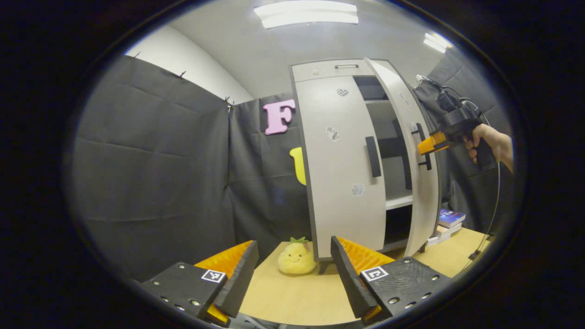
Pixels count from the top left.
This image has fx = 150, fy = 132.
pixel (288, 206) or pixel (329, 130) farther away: pixel (288, 206)
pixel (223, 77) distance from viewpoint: 1853 mm
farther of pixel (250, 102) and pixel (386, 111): pixel (250, 102)
